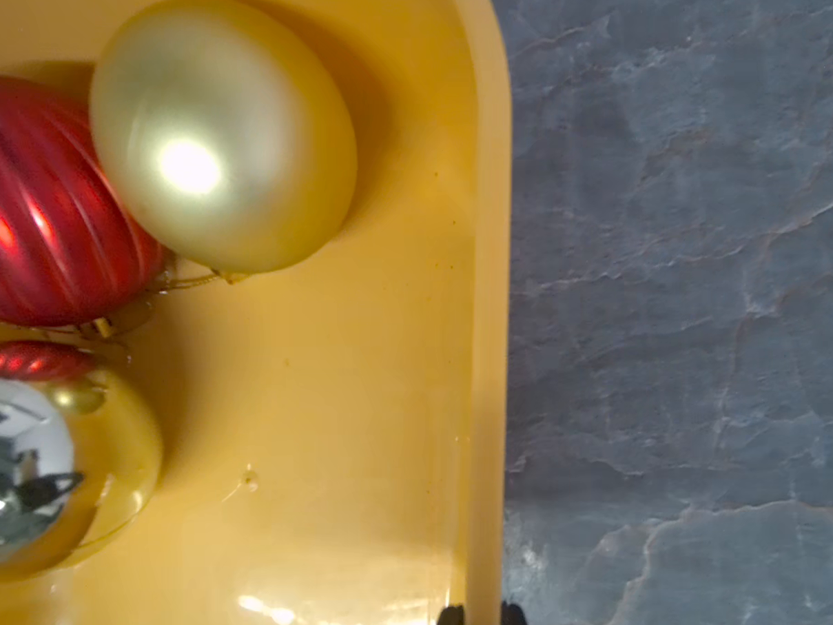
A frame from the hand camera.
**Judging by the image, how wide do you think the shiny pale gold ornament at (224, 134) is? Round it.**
Around 6 centimeters across.

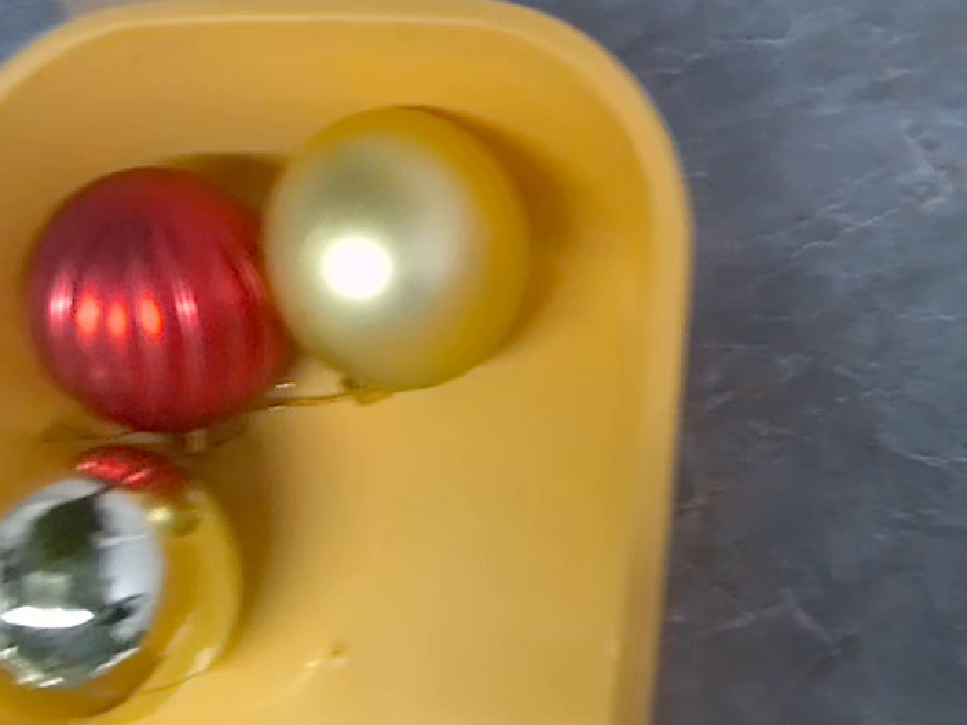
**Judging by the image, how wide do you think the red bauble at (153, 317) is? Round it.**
Around 5 centimeters across.

